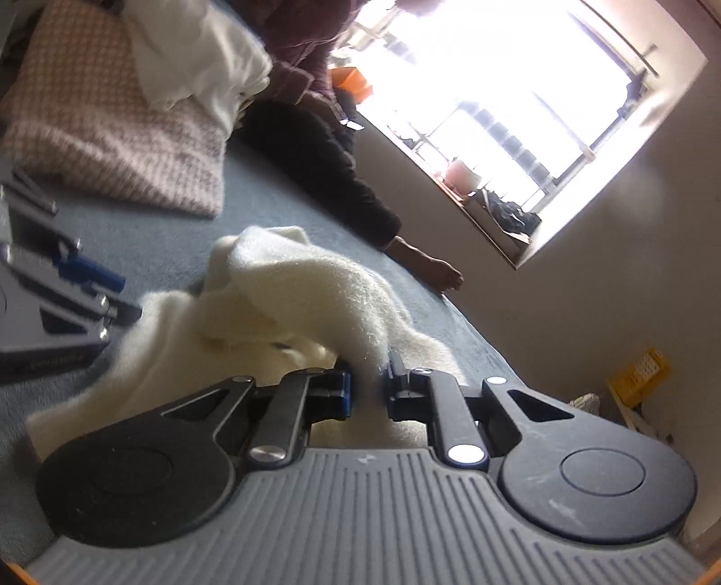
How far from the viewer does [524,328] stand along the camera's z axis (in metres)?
1.464

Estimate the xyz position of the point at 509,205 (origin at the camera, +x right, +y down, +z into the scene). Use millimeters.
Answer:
(853, -433, 1830)

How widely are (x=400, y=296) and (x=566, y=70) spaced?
2252 millimetres

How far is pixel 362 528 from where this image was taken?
0.039 metres

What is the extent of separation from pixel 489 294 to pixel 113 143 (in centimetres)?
152.7

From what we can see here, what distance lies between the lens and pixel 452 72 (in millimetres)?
2019

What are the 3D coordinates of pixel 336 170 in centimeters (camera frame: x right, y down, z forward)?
(-6.2, -23.2, 69.4)

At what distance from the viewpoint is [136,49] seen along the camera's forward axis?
0.260 meters

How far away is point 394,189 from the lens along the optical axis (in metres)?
1.576

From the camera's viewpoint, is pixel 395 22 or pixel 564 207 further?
pixel 395 22

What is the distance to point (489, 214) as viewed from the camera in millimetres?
1581

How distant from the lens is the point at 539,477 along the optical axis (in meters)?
0.046

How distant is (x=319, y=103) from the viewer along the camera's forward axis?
2.241 ft

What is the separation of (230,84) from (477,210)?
1.422 m

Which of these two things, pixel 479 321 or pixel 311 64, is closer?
pixel 311 64

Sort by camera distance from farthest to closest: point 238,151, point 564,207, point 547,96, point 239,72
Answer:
point 547,96, point 564,207, point 238,151, point 239,72

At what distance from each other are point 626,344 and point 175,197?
5.877 feet

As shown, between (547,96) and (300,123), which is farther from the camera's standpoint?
(547,96)

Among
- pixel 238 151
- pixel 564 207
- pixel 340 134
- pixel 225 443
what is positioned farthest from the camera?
pixel 564 207

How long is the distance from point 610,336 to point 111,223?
5.876 feet

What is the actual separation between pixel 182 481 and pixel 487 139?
2435mm

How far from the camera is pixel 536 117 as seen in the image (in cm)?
191.3

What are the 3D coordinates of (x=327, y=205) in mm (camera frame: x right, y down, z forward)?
(-81, -157, 706)
